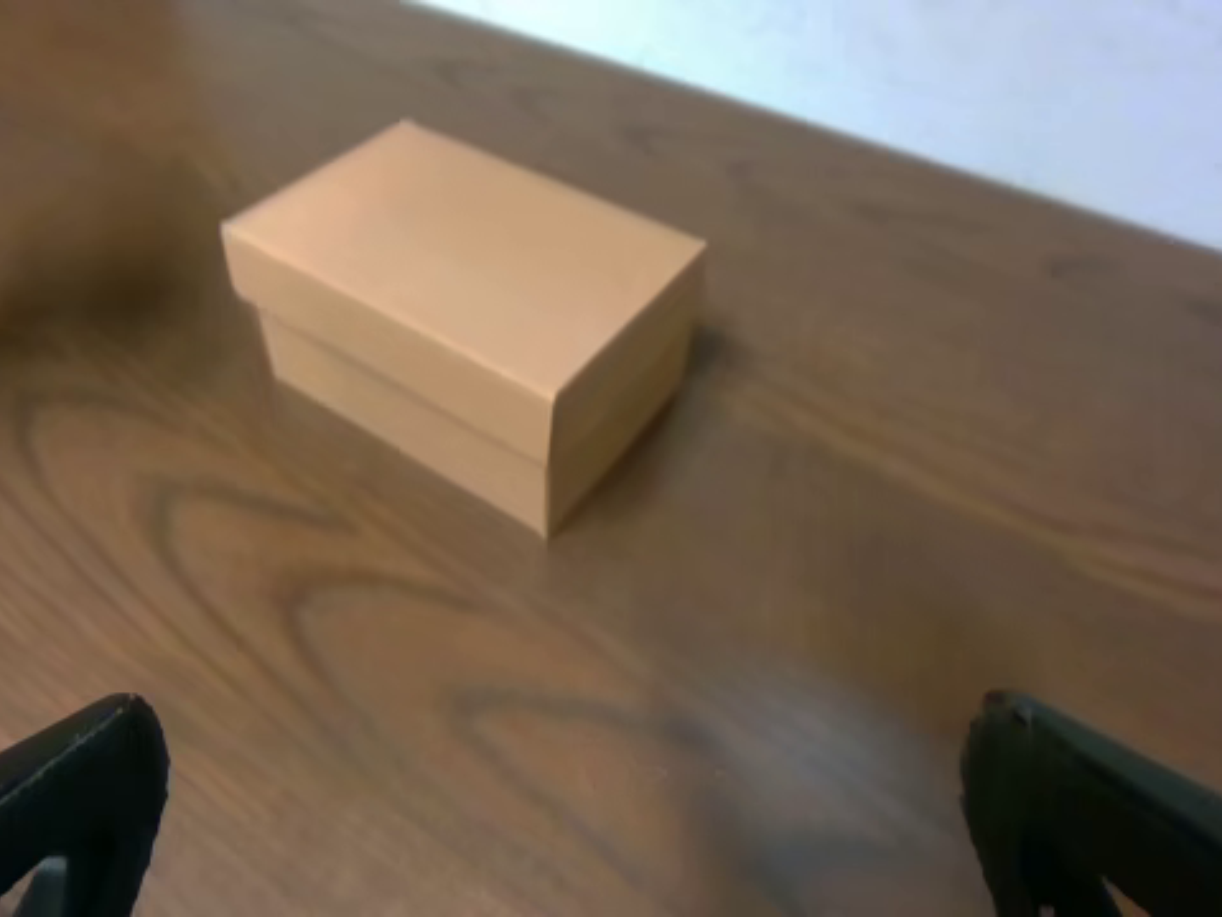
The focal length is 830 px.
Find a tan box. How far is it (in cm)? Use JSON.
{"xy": [474, 301], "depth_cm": 36.4}
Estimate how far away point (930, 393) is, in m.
0.48
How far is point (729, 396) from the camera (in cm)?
47.8
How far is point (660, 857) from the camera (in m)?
0.32
